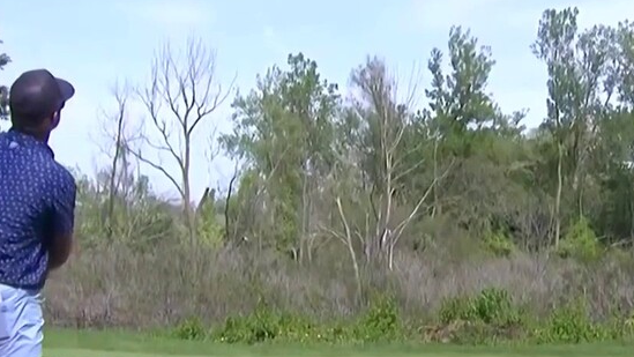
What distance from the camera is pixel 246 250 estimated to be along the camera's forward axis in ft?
112

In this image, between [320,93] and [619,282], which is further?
[320,93]

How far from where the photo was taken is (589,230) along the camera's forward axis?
2637 inches

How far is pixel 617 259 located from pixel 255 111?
149 ft

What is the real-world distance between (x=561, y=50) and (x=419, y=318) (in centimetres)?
4523

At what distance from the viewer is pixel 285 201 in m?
67.8

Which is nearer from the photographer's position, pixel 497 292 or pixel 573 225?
pixel 497 292

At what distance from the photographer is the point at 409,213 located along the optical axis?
64.7m

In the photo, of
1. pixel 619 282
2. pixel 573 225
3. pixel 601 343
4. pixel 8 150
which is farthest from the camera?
pixel 573 225

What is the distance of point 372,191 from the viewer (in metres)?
63.8

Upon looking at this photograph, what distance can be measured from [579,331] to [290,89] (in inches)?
1858

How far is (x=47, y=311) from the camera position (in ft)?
111

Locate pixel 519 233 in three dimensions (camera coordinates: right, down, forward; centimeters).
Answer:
(943, 259, 6851)

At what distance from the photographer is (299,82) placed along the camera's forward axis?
7226cm

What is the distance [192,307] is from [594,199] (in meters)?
40.4

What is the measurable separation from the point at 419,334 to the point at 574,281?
3703 millimetres

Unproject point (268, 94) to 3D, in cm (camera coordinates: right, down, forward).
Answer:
(-240, -416, 7290)

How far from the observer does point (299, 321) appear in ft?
91.9

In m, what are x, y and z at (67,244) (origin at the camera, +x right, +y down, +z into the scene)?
(-1.01, 0.27, 5.89)

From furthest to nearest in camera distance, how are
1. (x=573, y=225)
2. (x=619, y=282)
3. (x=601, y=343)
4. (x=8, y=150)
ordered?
(x=573, y=225), (x=619, y=282), (x=601, y=343), (x=8, y=150)

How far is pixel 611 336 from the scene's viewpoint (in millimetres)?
26000

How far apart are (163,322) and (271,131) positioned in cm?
3947
